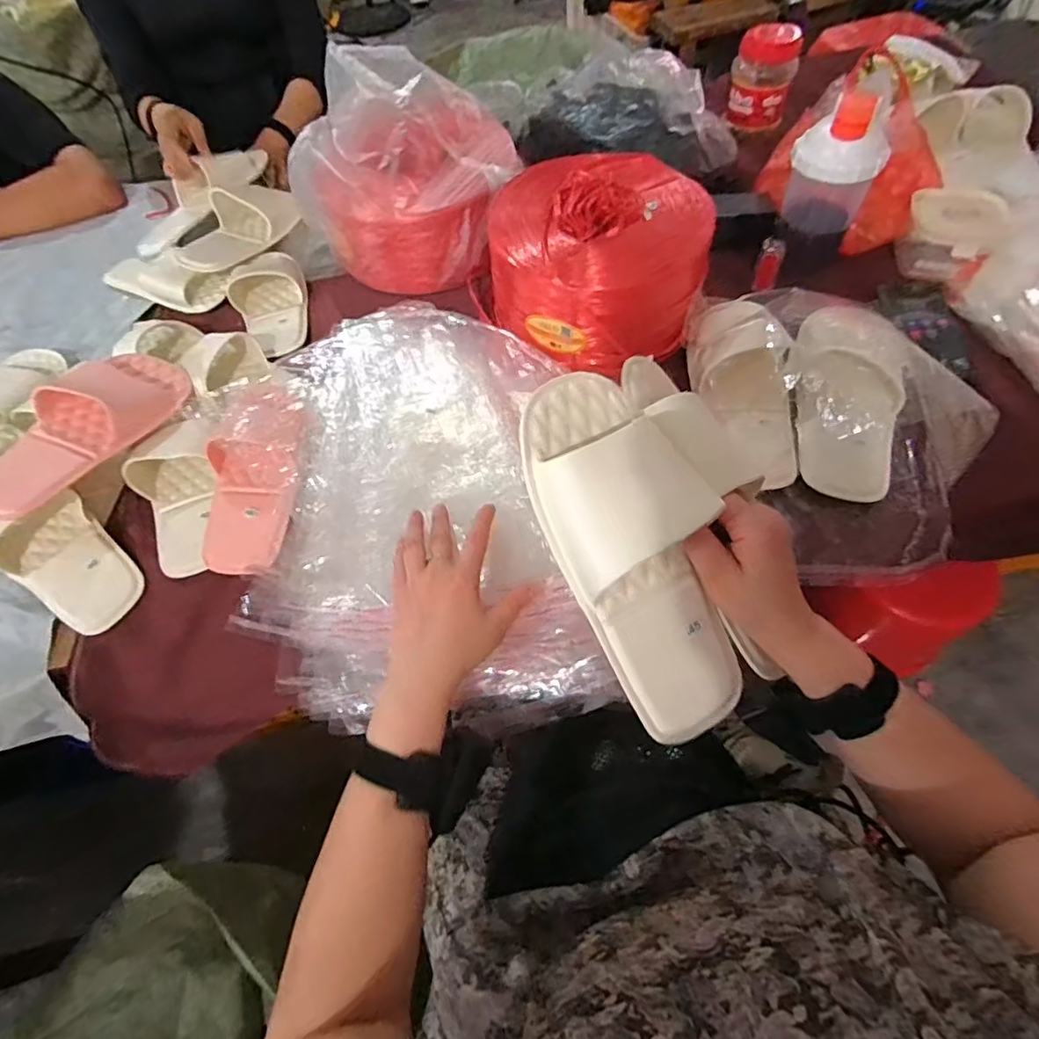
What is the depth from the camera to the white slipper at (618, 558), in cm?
38.1
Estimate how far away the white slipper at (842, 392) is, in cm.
56.8
